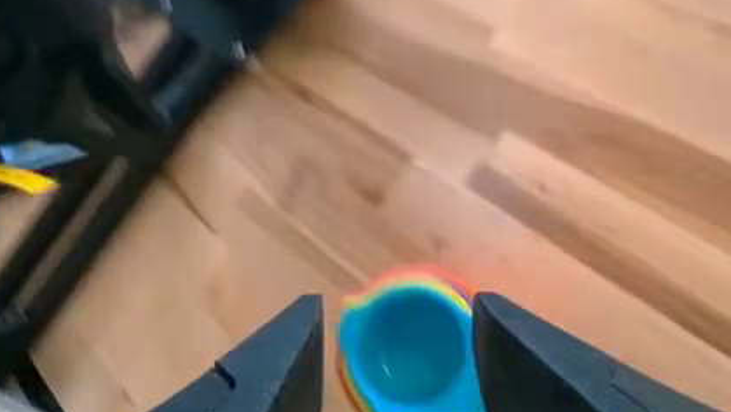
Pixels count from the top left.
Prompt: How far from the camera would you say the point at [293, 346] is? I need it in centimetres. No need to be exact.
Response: From the viewpoint of this photo, the point at [293, 346] is 8 centimetres away.

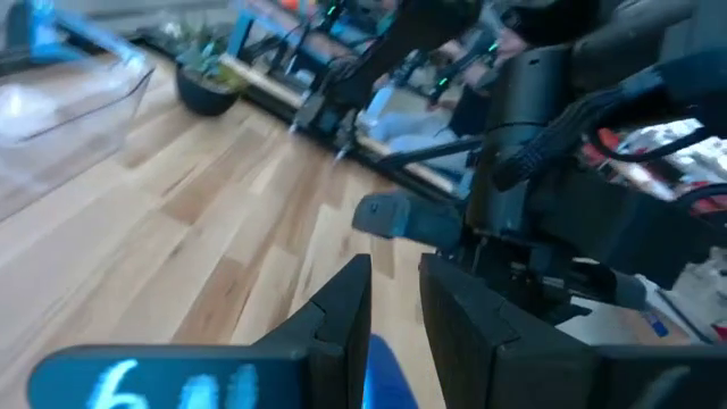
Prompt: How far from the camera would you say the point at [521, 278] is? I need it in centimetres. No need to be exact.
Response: From the viewpoint of this photo, the point at [521, 278] is 20 centimetres away.

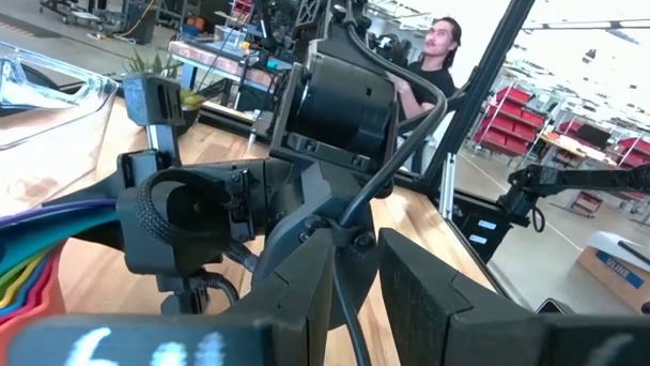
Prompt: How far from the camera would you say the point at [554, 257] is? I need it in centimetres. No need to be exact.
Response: From the viewpoint of this photo, the point at [554, 257] is 326 centimetres away.

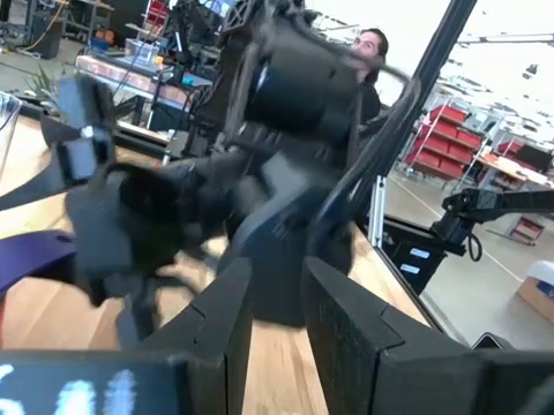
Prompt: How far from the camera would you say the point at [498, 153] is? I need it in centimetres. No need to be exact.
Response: From the viewpoint of this photo, the point at [498, 153] is 446 centimetres away.

